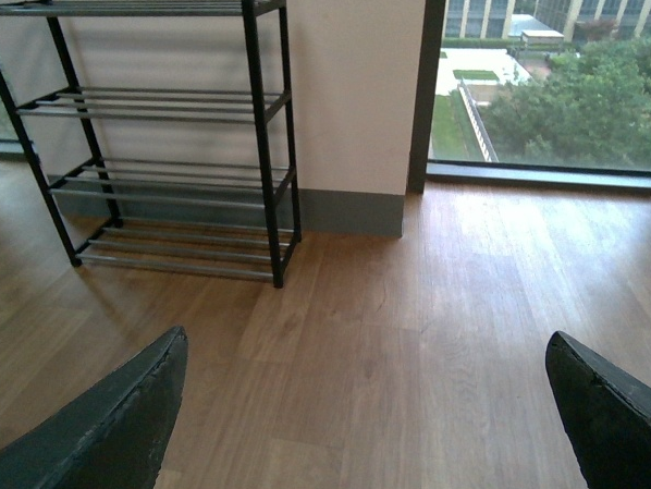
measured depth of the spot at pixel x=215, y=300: 91.4 centimeters.
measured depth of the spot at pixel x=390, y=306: 88.8 centimeters.
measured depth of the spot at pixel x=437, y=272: 99.3 centimeters.
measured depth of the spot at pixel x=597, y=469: 8.2 centimeters.
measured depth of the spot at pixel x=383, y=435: 64.7 centimeters.
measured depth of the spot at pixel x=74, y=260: 103.3 centimeters.
